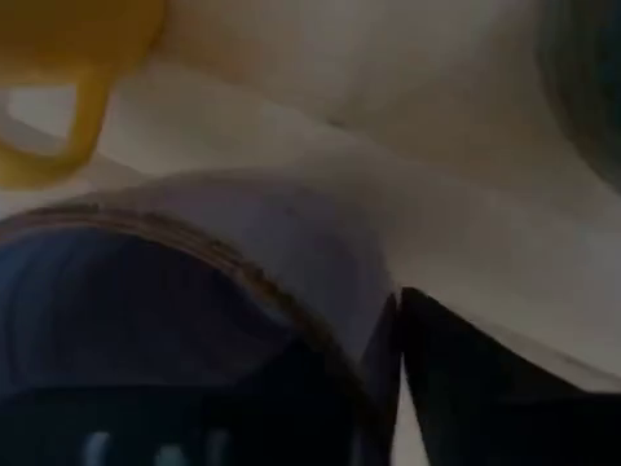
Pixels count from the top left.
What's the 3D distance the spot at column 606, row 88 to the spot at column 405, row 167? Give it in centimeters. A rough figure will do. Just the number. 7
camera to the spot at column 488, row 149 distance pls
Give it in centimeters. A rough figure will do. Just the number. 14
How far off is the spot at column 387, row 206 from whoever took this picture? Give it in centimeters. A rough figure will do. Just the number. 15
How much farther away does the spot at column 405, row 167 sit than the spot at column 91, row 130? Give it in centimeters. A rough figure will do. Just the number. 2
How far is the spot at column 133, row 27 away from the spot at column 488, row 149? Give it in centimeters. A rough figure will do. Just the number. 12
